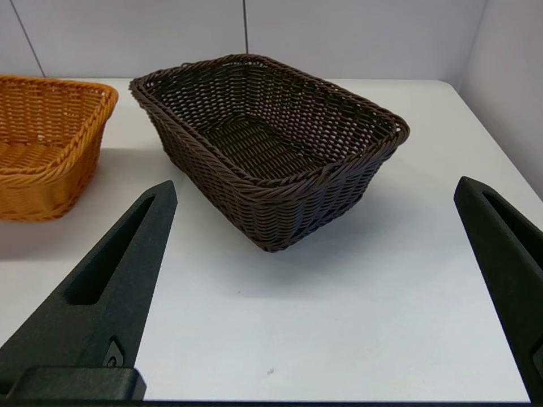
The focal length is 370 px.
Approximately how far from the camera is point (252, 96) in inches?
21.02

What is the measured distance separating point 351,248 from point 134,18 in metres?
0.570

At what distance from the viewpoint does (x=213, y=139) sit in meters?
0.506

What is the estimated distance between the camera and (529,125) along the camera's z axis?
1.593 feet

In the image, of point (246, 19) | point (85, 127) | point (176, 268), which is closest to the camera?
point (176, 268)

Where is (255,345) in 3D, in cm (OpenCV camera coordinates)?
(-1.2, 10.6, 27.3)

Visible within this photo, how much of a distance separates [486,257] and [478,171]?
39.8cm

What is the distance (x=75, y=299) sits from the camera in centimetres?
8.0

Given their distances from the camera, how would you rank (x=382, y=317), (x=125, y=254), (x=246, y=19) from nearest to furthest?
(x=125, y=254), (x=382, y=317), (x=246, y=19)

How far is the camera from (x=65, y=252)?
1.193 feet

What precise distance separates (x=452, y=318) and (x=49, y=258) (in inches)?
14.48

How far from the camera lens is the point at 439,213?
0.385m

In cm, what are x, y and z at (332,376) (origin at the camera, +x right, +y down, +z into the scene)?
(4.2, 12.0, 25.2)

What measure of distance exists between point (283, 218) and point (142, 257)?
0.222 metres

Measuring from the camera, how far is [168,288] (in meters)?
0.321

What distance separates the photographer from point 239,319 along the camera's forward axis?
292 millimetres

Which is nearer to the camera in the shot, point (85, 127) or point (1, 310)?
point (1, 310)

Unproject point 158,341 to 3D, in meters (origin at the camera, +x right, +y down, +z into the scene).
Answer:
(-0.087, 0.106, 0.280)

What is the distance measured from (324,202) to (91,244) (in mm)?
235

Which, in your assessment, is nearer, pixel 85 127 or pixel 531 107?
pixel 85 127

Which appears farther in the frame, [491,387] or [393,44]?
[393,44]

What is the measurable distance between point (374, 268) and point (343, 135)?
168 mm

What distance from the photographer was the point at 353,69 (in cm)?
68.3
